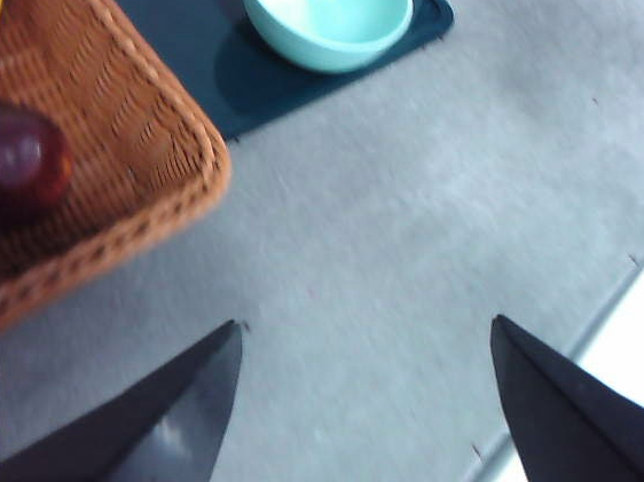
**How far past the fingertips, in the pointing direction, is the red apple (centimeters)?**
11.7

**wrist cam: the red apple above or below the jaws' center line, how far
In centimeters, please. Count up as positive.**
1.3

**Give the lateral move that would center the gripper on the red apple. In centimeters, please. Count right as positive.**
-14.7

